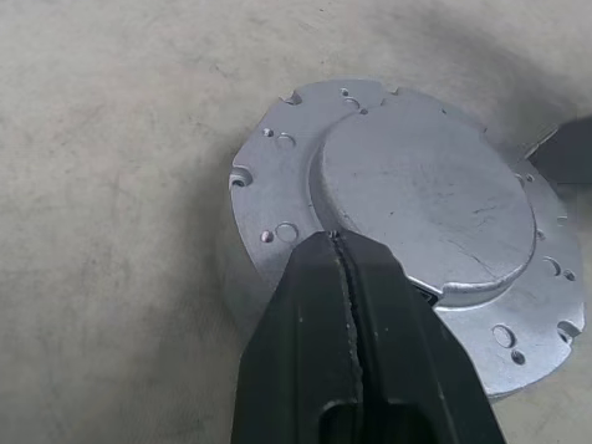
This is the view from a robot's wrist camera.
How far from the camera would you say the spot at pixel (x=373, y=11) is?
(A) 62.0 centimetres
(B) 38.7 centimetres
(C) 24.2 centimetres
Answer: (C)
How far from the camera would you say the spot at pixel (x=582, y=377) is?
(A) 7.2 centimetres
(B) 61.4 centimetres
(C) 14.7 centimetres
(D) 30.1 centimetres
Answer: (C)
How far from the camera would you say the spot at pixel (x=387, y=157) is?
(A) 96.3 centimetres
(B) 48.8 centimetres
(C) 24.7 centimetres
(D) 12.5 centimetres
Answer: (D)
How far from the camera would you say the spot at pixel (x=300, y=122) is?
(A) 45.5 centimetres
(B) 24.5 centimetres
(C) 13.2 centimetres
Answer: (C)
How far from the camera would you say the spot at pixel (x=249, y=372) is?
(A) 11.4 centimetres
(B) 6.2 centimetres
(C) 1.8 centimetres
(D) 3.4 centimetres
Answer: (B)
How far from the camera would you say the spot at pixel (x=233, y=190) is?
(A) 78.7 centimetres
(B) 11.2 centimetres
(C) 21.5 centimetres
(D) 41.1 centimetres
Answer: (B)
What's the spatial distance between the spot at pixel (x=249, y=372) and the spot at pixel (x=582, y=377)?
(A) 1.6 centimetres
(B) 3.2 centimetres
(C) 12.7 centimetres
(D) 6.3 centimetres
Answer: (C)
